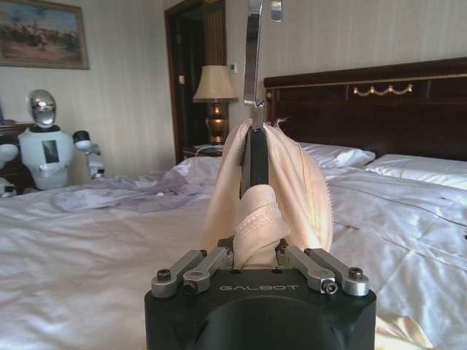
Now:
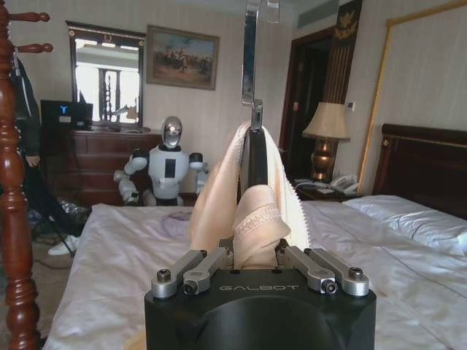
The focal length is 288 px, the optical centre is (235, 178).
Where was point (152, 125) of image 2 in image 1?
[17, 116]
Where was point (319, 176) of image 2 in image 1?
[218, 139]
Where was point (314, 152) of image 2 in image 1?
[207, 117]
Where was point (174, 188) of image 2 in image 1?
[61, 174]
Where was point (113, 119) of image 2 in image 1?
out of view
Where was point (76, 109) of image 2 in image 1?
out of view
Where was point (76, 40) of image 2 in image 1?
out of view
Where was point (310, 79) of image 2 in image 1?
[190, 50]
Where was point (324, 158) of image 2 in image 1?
[218, 121]
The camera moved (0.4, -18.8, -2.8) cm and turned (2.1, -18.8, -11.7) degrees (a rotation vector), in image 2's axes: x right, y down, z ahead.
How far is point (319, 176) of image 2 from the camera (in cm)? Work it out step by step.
Same point in image 1: (218, 139)
Lens distortion: small
Without the rotation = (218, 139) rotated by (-2.1, 18.8, 11.7) degrees = (321, 156)
Shift in y = 156 - 176 = -20 px
Pixels from centre = 156 - 178 = -22 px
Depth = (focal length × move down - pixels from centre × move ahead) / shift = (288 × (-18.8) - (-22) × (-2.8)) / (-20) = (-5414.4 - 61.6) / (-20) = -5476 / (-20) = 273.8 cm
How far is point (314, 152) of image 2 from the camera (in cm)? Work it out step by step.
Same point in image 1: (207, 117)
Lens distortion: small
Without the rotation = (207, 117) rotated by (-2.1, 18.8, 11.7) degrees = (314, 132)
Shift in y = 132 - 152 = -20 px
Pixels from centre = 132 - 178 = -46 px
Depth = (focal length × move down - pixels from centre × move ahead) / shift = (288 × (-18.8) - (-46) × (-2.8)) / (-20) = (-5414.4 - 128.8) / (-20) = -5543.2 / (-20) = 277.2 cm
